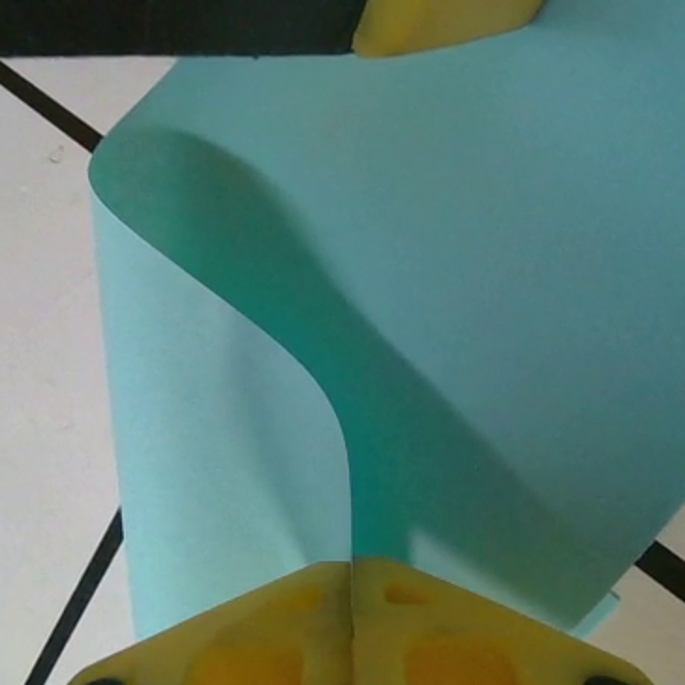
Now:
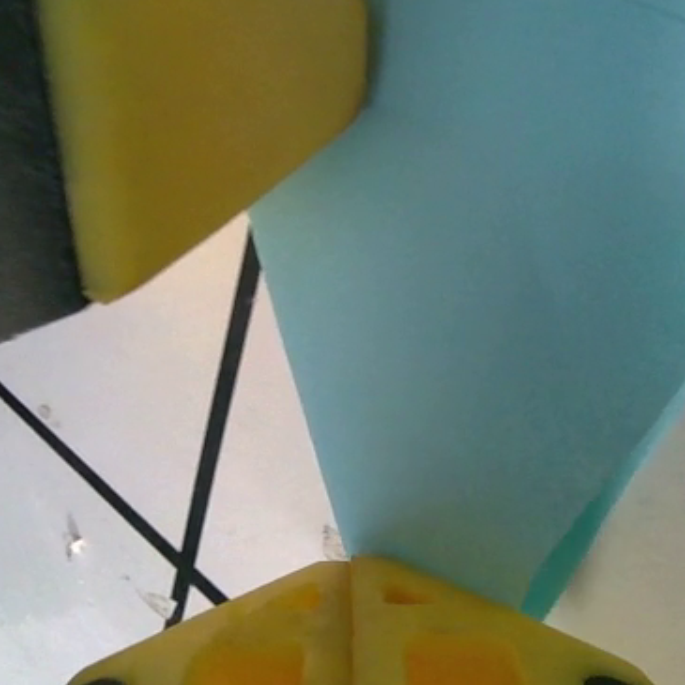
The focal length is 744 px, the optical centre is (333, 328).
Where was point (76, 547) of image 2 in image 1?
out of view
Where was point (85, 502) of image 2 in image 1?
out of view
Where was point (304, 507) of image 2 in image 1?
out of view
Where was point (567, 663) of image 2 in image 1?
on the gripper
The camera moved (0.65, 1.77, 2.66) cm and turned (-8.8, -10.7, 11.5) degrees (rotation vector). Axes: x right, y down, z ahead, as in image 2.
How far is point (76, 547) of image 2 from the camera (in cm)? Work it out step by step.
In image 1: out of view, so can't triangulate
Estimated depth ≈ 15.2 cm
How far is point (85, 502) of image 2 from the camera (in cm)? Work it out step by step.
In image 1: out of view, so can't triangulate
Estimated depth ≈ 14.6 cm
